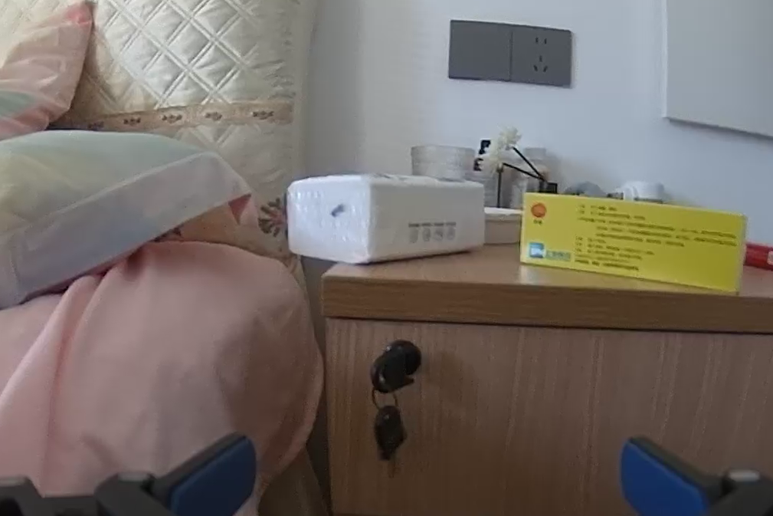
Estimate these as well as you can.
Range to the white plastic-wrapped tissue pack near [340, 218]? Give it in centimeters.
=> 37.5 cm.
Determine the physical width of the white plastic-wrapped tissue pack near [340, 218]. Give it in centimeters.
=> 5.6 cm.
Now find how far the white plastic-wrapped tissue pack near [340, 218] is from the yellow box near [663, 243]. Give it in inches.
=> 8.5 in.
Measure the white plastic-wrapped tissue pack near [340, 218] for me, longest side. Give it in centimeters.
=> 15.4 cm.
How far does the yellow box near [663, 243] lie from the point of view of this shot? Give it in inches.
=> 14.0 in.
